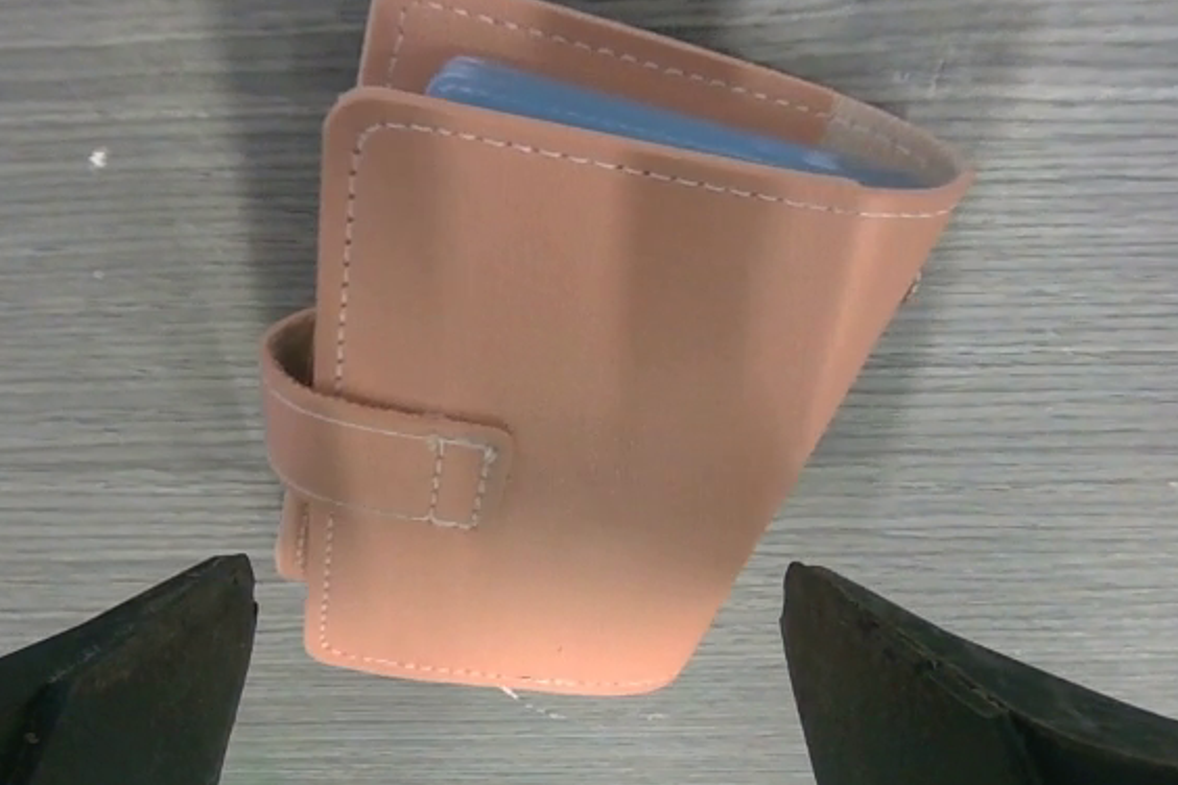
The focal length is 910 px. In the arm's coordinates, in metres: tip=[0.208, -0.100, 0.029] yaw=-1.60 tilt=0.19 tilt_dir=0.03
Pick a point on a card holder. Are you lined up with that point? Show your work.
Card holder: at (558, 376)
Where the gripper would land: (511, 578)
Gap right in the image ≈ 0.007 m
Gap up in the image ≈ 0.045 m
Image right, in the arm's axes = (cos(yaw), sin(yaw)) = (cos(-1.60), sin(-1.60)) = (-0.029, -1.000)
Image up, in the arm's axes = (-sin(yaw), cos(yaw)) = (1.000, -0.029)
Move = gap right × image right + gap up × image up = 0.007 × (-0.029, -1.000) + 0.045 × (1.000, -0.029) = (0.045, -0.008) m
New position = tip + move = (0.208, -0.100) + (0.045, -0.008) = (0.253, -0.108) m
Distance to move = √(0.045² + (-0.008)²) = 0.046 m
Lined up (within 0.02 m)? 0.046 ≥ 0.02, so no
